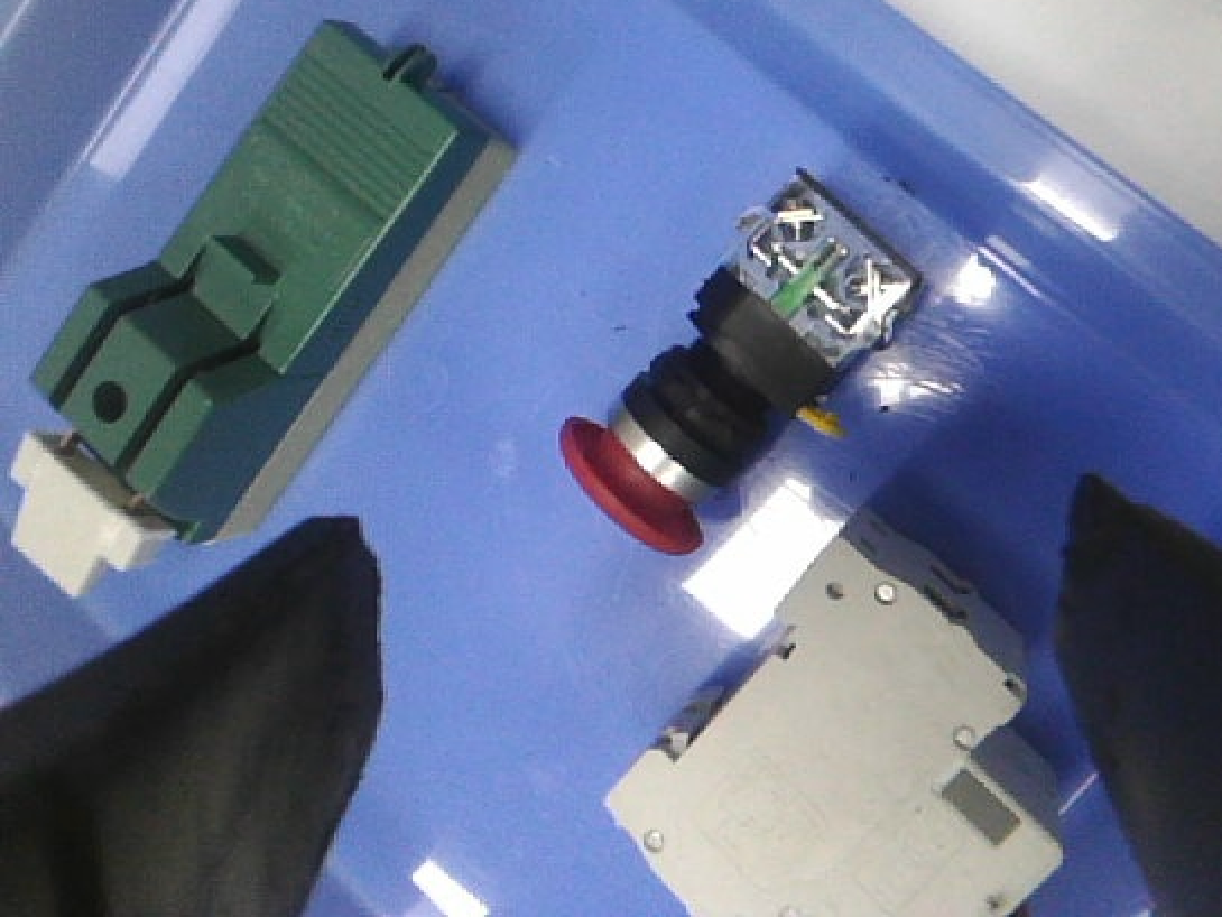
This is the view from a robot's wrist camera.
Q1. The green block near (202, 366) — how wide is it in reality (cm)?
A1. 5.2 cm.

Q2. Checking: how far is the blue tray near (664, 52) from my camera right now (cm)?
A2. 25.3 cm.

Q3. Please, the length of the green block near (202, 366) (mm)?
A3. 106 mm.

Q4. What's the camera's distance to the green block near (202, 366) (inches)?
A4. 9.3 in.

